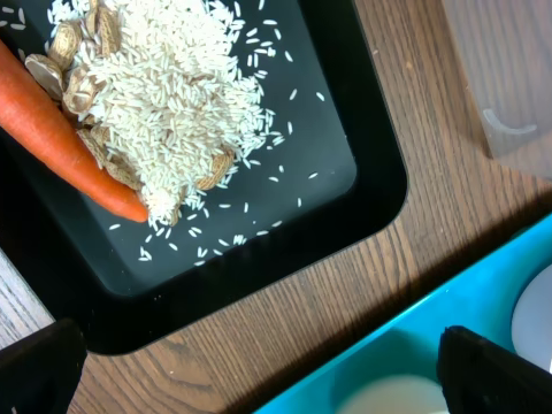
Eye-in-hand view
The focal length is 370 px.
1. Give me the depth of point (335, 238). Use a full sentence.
The distance between the lens and point (335, 238) is 0.205 metres.
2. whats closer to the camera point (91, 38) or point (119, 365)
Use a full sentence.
Comparing point (91, 38) and point (119, 365), the smaller distance from the camera belongs to point (91, 38).
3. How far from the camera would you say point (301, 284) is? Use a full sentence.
The camera is separated from point (301, 284) by 0.243 metres.
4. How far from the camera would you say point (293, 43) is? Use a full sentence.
Point (293, 43) appears at a camera distance of 0.196 metres.
